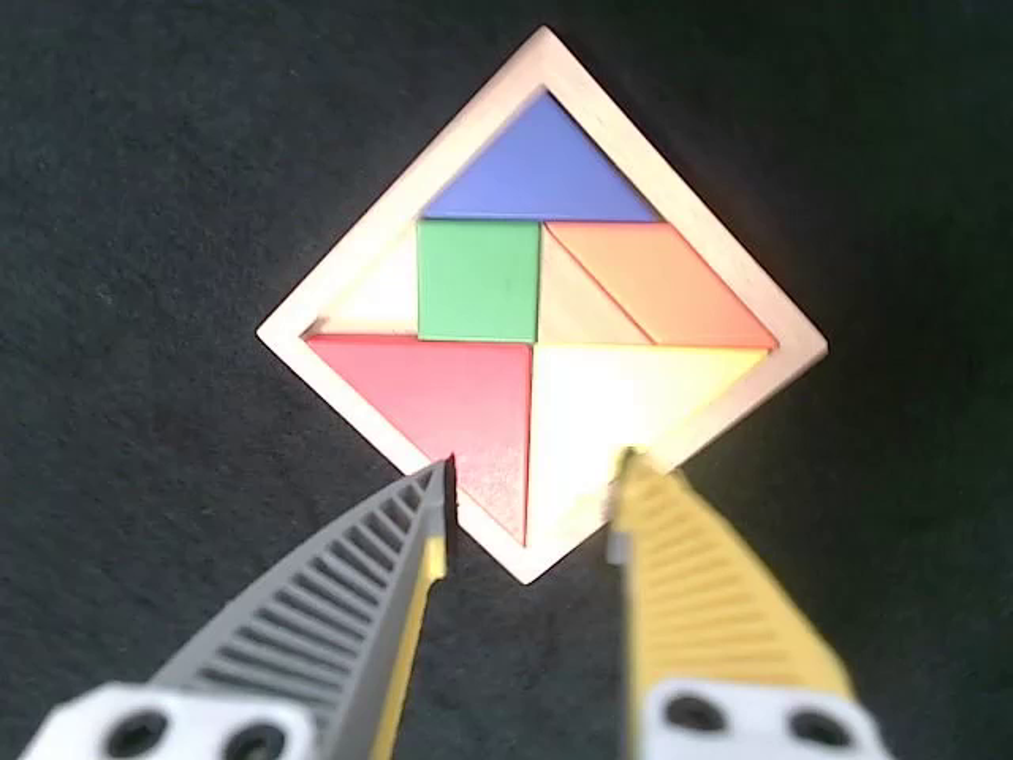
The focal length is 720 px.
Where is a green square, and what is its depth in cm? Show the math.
Location: (477, 279)
Endpoints: (419, 279), (539, 282)
Span in pixels = √((539 - 419)² + (282 - 279)²) = 120 px
Real span ≈ 3.5 cm
Depth = focal length · real span / span in pixels = 720 · 3.5 / 120 = 21.0 cm
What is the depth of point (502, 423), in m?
0.224
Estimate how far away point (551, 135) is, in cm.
19.6
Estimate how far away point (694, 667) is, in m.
0.082
